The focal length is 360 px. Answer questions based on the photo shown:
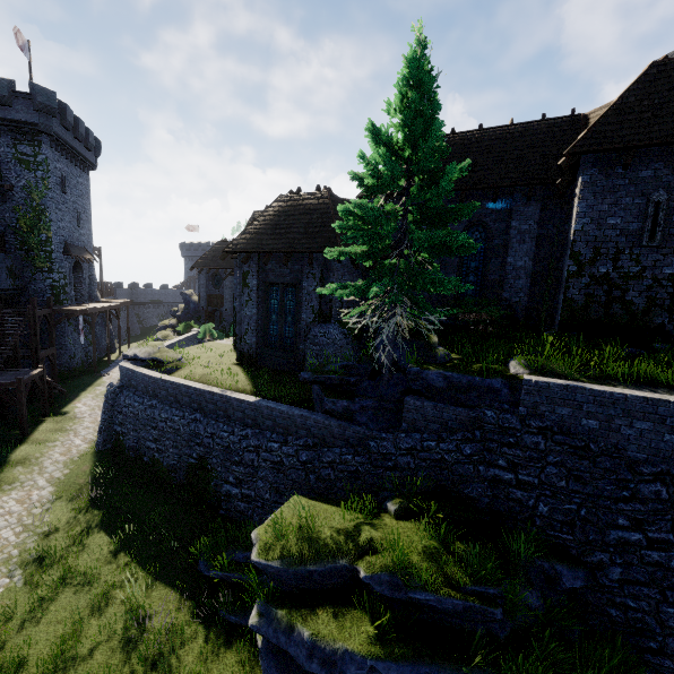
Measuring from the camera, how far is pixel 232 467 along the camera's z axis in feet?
43.7

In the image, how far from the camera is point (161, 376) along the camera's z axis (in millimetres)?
16232

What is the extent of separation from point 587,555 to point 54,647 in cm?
1315

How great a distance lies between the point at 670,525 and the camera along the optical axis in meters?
7.62

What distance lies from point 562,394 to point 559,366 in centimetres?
143

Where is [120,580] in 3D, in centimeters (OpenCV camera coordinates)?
(-668, 753, 1099)

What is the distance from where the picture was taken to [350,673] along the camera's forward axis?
20.3ft

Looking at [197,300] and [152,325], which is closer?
[197,300]

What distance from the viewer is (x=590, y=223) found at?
11826 millimetres

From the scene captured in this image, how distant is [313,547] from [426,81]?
12.3m

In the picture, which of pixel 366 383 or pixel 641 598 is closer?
pixel 641 598

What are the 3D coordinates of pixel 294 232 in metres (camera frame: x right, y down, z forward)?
(-2.06, -5.04, 17.66)

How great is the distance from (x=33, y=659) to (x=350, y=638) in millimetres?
8172

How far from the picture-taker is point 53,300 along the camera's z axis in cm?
3141

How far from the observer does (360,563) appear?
7.52 metres

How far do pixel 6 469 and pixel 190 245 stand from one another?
7093 centimetres

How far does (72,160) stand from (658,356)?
45.0 metres

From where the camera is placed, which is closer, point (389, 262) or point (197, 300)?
point (389, 262)

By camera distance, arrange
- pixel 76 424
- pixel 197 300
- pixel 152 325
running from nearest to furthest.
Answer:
pixel 76 424 < pixel 197 300 < pixel 152 325

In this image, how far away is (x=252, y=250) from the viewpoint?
18162 mm

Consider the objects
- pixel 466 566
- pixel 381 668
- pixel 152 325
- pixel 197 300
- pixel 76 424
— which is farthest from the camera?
pixel 152 325

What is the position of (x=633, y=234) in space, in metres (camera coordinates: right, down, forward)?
(9.23, -3.17, 11.32)

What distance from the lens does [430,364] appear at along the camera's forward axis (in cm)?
1113
